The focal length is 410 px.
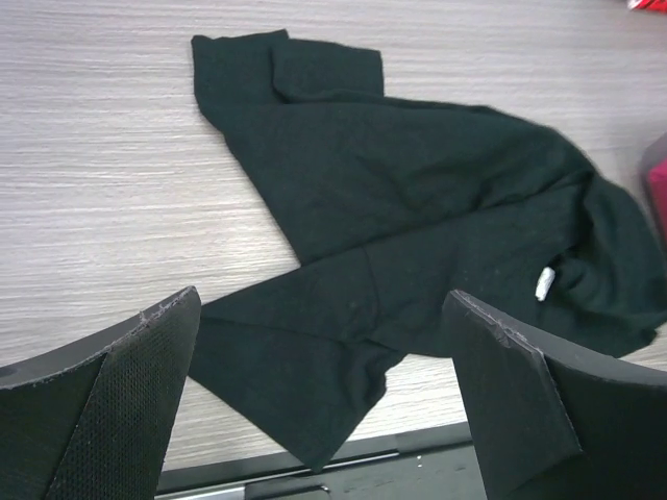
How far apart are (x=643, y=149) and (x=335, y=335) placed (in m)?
0.464

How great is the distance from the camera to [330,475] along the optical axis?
34.8 cm

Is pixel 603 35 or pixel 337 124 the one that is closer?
pixel 337 124

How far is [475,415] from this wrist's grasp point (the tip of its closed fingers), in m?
0.061

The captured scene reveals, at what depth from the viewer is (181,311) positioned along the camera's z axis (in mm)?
134

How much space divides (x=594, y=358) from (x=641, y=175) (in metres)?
0.537

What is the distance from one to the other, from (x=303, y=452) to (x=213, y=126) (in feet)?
1.067

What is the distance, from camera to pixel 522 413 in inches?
3.69

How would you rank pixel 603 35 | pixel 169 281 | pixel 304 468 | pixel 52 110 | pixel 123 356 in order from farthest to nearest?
pixel 603 35 → pixel 52 110 → pixel 169 281 → pixel 304 468 → pixel 123 356

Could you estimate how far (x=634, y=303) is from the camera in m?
0.380

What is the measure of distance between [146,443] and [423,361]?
317 mm

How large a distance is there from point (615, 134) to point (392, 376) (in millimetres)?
421

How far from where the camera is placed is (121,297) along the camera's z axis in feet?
1.178

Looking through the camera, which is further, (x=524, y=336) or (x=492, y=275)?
(x=492, y=275)

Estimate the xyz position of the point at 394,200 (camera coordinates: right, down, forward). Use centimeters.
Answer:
(6.2, -5.3, 42.1)

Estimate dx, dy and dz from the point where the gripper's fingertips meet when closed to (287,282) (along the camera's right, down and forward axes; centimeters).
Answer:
(-4.1, 1.0, 23.3)

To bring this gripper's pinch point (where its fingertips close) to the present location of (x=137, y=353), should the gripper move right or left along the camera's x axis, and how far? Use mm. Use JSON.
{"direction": "left", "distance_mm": 46}

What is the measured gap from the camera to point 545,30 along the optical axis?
54.2 cm

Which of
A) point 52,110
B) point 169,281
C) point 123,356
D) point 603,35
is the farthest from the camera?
point 603,35

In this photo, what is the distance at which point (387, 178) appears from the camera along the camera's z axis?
0.422 metres

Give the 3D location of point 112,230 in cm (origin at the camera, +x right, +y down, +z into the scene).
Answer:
(-20.5, -2.0, 37.4)

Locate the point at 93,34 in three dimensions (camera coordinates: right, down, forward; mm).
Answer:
(-255, -230, 428)

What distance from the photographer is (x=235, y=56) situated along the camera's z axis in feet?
1.460

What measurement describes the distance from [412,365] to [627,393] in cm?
33.7

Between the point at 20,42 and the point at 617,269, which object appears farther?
the point at 20,42

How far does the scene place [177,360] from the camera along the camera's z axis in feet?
0.424

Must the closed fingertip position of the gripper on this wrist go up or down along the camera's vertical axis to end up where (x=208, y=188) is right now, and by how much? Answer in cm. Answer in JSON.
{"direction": "up", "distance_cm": 8.1}
